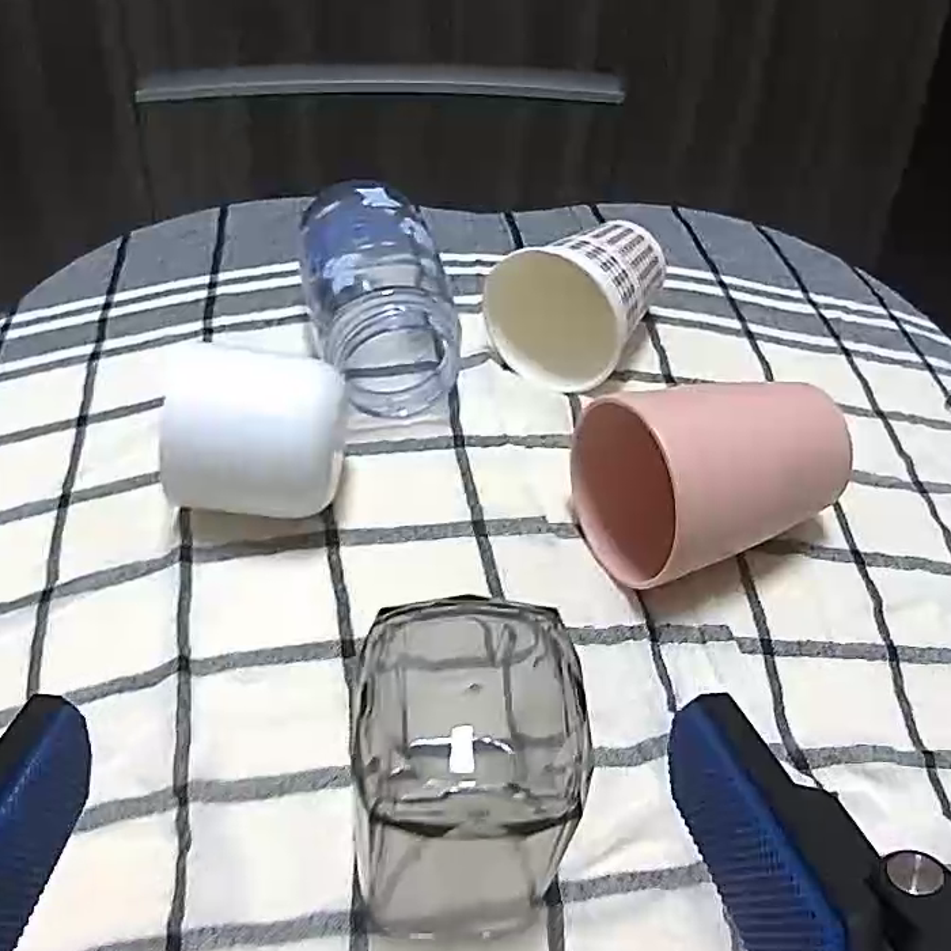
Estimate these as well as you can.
### To keep a napkin apart from the white cup @ (249,420), which side of the photo, right or left, should it be placed on?
right

### Would sliding the white cup @ (249,420) leftward in the image start closing the horizontal gap to the pink cup @ (678,474)?
no

### In which direction, right or left, would the pink cup @ (678,474) travel across the frame if it were taken away from the middle?
right

